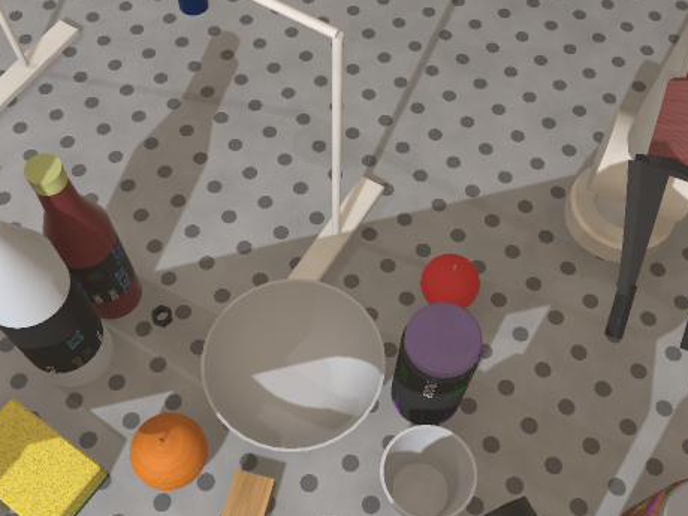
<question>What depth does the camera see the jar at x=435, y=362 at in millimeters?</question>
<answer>650mm</answer>
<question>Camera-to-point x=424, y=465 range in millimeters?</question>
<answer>756mm</answer>
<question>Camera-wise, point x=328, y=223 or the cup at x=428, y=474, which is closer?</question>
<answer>The cup at x=428, y=474</answer>
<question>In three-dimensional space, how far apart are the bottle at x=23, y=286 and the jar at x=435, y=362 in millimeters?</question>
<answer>335mm</answer>
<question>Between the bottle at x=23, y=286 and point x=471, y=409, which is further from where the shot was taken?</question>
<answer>Point x=471, y=409</answer>
